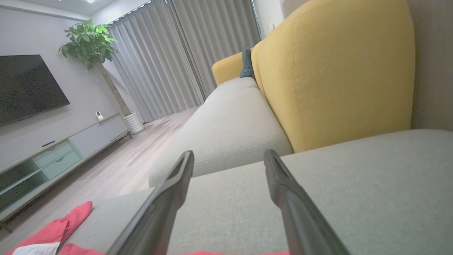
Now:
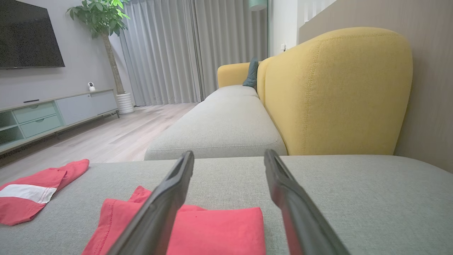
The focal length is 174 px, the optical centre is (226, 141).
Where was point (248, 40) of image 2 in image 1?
[236, 28]
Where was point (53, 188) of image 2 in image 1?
[57, 242]
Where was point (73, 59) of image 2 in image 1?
[76, 94]
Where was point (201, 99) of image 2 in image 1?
[204, 101]
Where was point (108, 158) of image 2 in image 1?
[126, 181]
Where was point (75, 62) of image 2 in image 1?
[79, 96]
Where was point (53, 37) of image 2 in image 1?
[53, 79]
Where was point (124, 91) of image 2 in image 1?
[130, 112]
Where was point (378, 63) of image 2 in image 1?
[367, 27]
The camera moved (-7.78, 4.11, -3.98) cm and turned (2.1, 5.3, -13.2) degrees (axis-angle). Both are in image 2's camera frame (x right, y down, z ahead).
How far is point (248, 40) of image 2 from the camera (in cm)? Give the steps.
Same point in image 1: (236, 28)
Lens distortion: small
Without the rotation = (236, 28) rotated by (-2.1, -5.3, 13.2) degrees = (244, 41)
Parallax in x = 244 - 248 = -4 px, too small to triangulate
Depth ≈ 335.3 cm
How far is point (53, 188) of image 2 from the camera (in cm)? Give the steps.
Same point in image 1: (57, 242)
Lens distortion: too large to triangulate
Depth ≈ 35.9 cm
